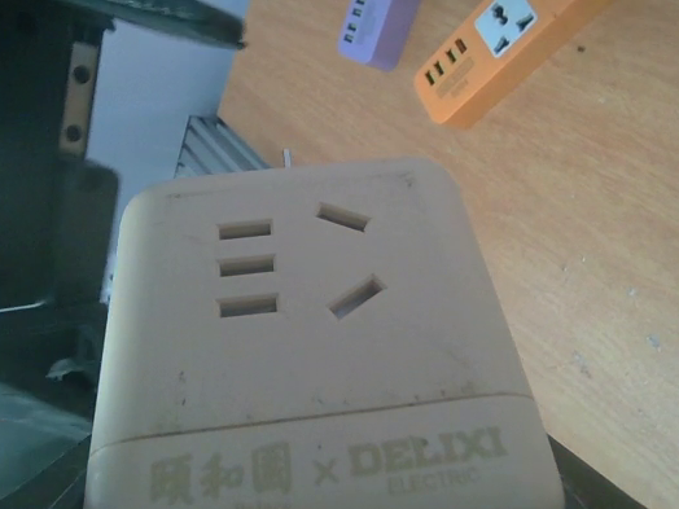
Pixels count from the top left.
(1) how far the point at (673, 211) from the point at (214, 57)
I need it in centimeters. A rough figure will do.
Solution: Estimated: 58 centimeters.
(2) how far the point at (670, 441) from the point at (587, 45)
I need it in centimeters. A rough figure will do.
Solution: Estimated: 24 centimeters.
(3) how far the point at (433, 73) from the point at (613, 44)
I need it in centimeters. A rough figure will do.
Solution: Estimated: 12 centimeters.
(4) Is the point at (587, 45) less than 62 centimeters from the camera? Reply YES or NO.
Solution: YES
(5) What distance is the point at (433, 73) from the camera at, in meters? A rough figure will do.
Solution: It's roughly 0.37 meters from the lens.
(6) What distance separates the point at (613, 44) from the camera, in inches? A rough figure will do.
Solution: 12 inches, roughly.
